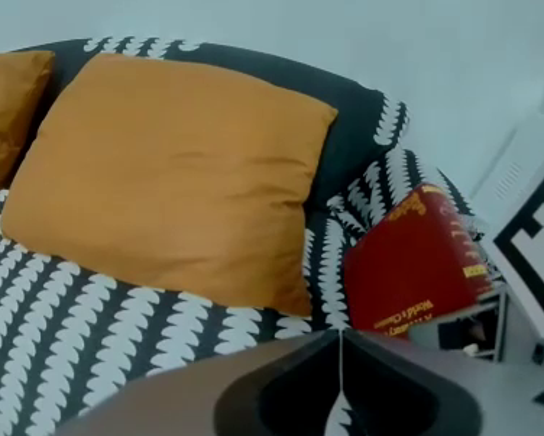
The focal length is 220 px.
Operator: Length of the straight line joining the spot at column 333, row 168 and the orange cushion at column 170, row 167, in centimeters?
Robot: 32.2 centimeters
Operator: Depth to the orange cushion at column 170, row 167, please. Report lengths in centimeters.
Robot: 26.1 centimeters
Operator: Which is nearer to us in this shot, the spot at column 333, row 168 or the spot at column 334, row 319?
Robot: the spot at column 334, row 319
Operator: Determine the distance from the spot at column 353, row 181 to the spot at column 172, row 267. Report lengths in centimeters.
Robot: 39.2 centimeters
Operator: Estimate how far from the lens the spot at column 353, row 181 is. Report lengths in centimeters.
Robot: 46.6 centimeters
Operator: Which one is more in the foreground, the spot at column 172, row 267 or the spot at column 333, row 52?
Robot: the spot at column 172, row 267
